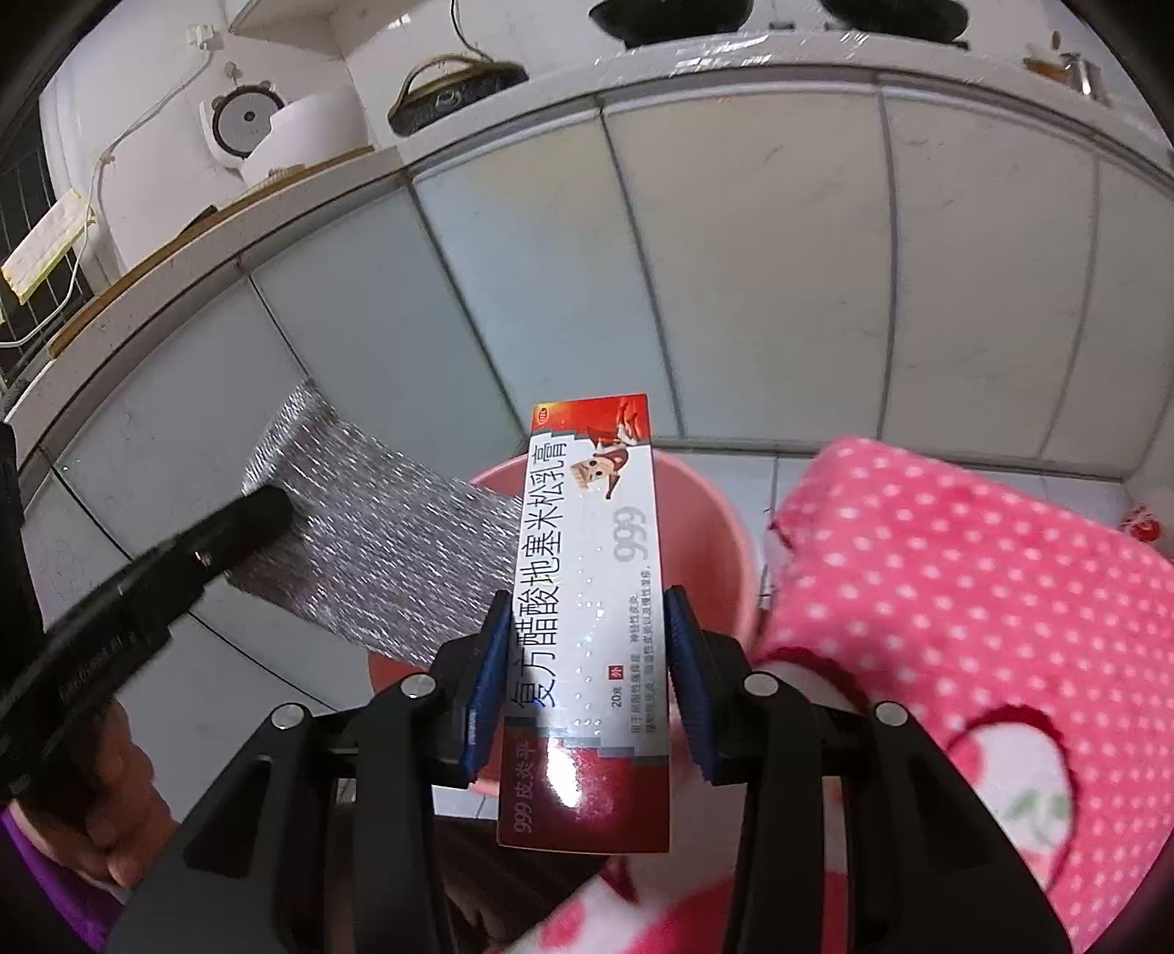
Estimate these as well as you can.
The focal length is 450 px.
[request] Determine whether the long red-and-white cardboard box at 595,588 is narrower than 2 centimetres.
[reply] no
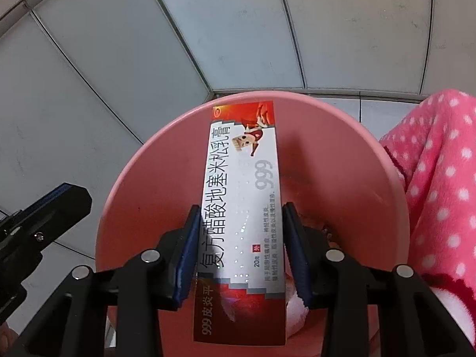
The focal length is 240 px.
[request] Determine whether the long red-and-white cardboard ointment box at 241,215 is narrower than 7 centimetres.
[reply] yes
